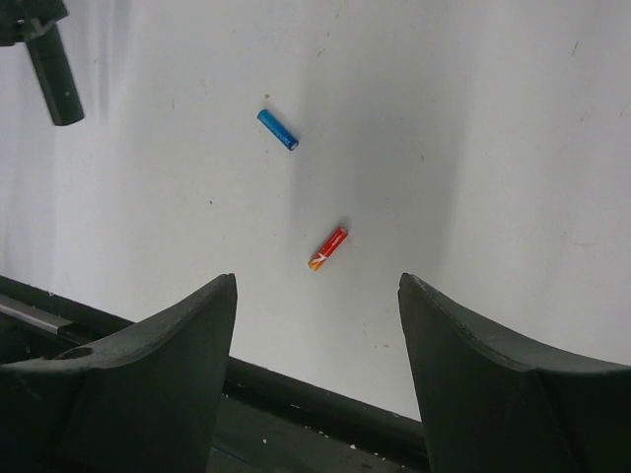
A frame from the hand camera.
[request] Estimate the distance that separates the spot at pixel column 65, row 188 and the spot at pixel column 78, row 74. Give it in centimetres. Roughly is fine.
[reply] ~13 cm.
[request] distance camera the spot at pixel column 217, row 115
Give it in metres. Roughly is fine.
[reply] ~0.35 m.
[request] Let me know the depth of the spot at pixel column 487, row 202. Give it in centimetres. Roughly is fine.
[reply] ~27 cm.
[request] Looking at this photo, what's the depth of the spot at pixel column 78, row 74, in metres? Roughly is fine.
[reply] ~0.42 m.
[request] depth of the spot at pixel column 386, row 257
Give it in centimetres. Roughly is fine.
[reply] ~31 cm.
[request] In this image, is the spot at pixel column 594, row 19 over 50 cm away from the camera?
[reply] No.
